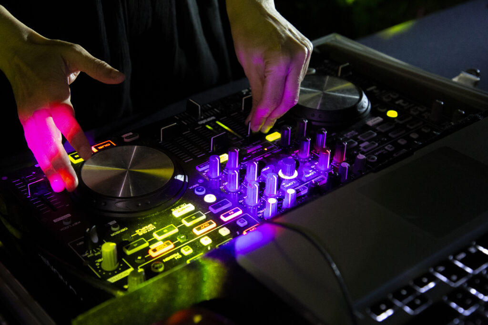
Prompt: Depth of the spot at pixel (392, 231) from the viewer? Measure in inches.
Response: 31.3 inches.

Prompt: Tell me: the spot at pixel (187, 233) or the spot at pixel (417, 279), which is nearer the camera?
Response: The spot at pixel (417, 279).

Prompt: The jog wheel platter located at (130, 181): less than 20 inches from camera? Write 1 for yes and 0 for no.
Response: 0

Prompt: Camera distance of the spot at pixel (441, 193)? Measure in inches.
Response: 33.3 inches.

Prompt: What is the distance between the spot at pixel (441, 193) and the jog wheel platter located at (130, 181), measured point to point? Measure in inches.
Response: 14.8 inches.

